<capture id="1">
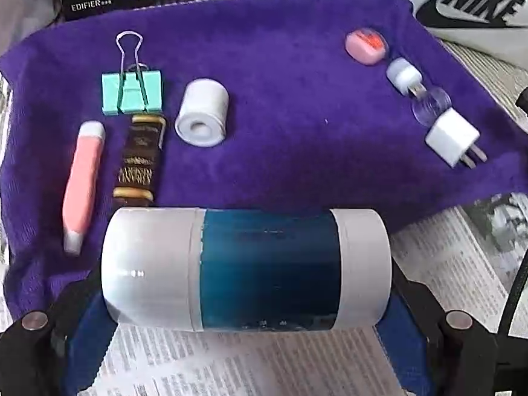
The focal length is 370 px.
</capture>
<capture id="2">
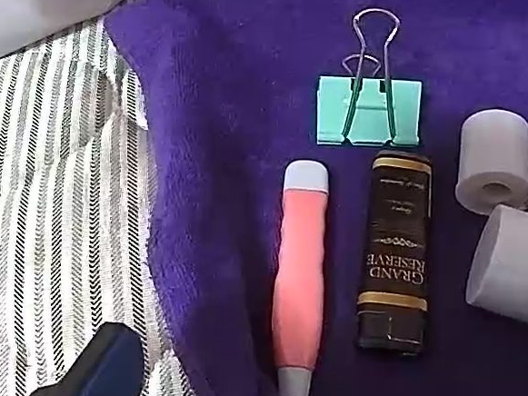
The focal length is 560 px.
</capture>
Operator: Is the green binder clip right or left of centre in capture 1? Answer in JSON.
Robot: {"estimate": "left"}
